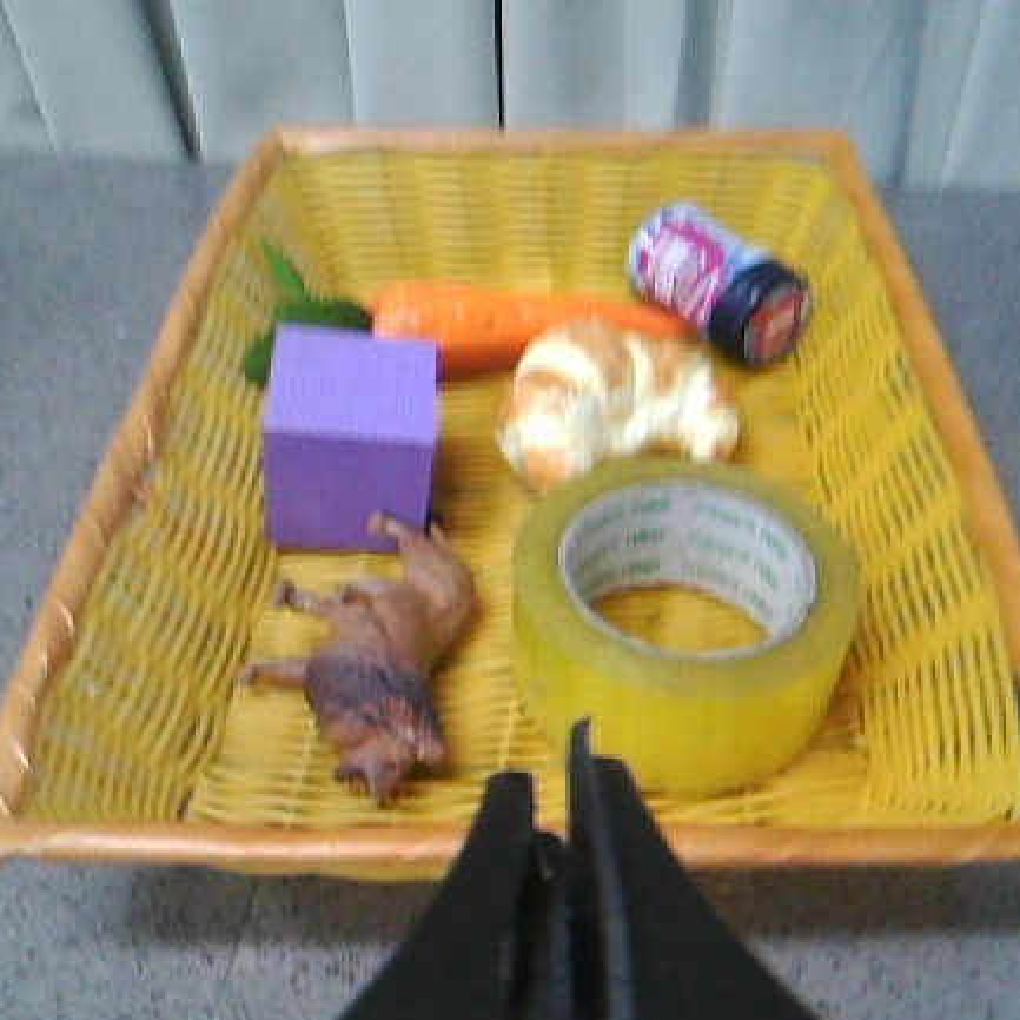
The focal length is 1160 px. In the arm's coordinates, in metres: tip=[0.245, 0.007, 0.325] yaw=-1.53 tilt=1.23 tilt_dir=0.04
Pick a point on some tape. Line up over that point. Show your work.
Tape: at (700, 719)
Where the gripper would land: below the image
Offset right in the image ≈ 0.039 m
Offset up in the image ≈ 0.155 m
Image right, in the arm's axes = (cos(yaw), sin(yaw)) = (cos(-1.53), sin(-1.53)) = (0.041, -0.999)
Image up, in the arm's axes = (-sin(yaw), cos(yaw)) = (0.999, 0.041)
Move = offset right * image right + offset up * image up = 0.039 * (0.041, -0.999) + 0.155 * (0.999, 0.041) = (0.156, -0.033) m
Target = tip + move = (0.245, 0.007) + (0.156, -0.033) = (0.401, -0.026) m
Length of the move = sqrt(0.156^2 + (-0.033)^2) = 0.159 m
Lined up to begin with (within 0.02 m)? 0.159 >= 0.02, so no
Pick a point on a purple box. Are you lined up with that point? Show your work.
Purple box: at (349, 418)
Where the gripper would land: below the image
Offset right in the image ≈ -0.072 m
Offset up in the image ≈ 0.271 m
Image right, in the arm's axes = (cos(yaw), sin(yaw)) = (cos(-1.53), sin(-1.53)) = (0.041, -0.999)
Image up, in the arm's axes = (-sin(yaw), cos(yaw)) = (0.999, 0.041)
Move = offset right * image right + offset up * image up = -0.072 * (0.041, -0.999) + 0.271 * (0.999, 0.041) = (0.268, 0.083) m
Target = tip + move = (0.245, 0.007) + (0.268, 0.083) = (0.513, 0.090) m
Length of the move = sqrt(0.268^2 + 0.083^2) = 0.281 m
Lined up (within 0.02 m)? 0.281 >= 0.02, so no
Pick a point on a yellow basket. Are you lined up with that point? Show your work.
Yellow basket: at (130, 752)
Where the gripper would land: below the image
Offset right in the image ≈ -0.127 m
Offset up in the image ≈ 0.154 m
Image right, in the arm's axes = (cos(yaw), sin(yaw)) = (cos(-1.53), sin(-1.53)) = (0.041, -0.999)
Image up, in the arm's axes = (-sin(yaw), cos(yaw)) = (0.999, 0.041)
Move = offset right * image right + offset up * image up = -0.127 * (0.041, -0.999) + 0.154 * (0.999, 0.041) = (0.149, 0.133) m
Target = tip + move = (0.245, 0.007) + (0.149, 0.133) = (0.394, 0.140) m
Length of the move = sqrt(0.149^2 + 0.133^2) = 0.200 m
Lined up (within 0.02 m)? 0.200 >= 0.02, so no
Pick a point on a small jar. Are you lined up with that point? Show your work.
Small jar: at (696, 269)
Where the gripper would land: below the image
Offset right in the image ≈ 0.064 m
Offset up in the image ≈ 0.396 m
Image right, in the arm's axes = (cos(yaw), sin(yaw)) = (cos(-1.53), sin(-1.53)) = (0.041, -0.999)
Image up, in the arm's axes = (-sin(yaw), cos(yaw)) = (0.999, 0.041)
Move = offset right * image right + offset up * image up = 0.064 * (0.041, -0.999) + 0.396 * (0.999, 0.041) = (0.398, -0.048) m
Target = tip + move = (0.245, 0.007) + (0.398, -0.048) = (0.643, -0.041) m
Length of the move = sqrt(0.398^2 + (-0.048)^2) = 0.401 m
Lined up (within 0.02 m)? 0.401 >= 0.02, so no
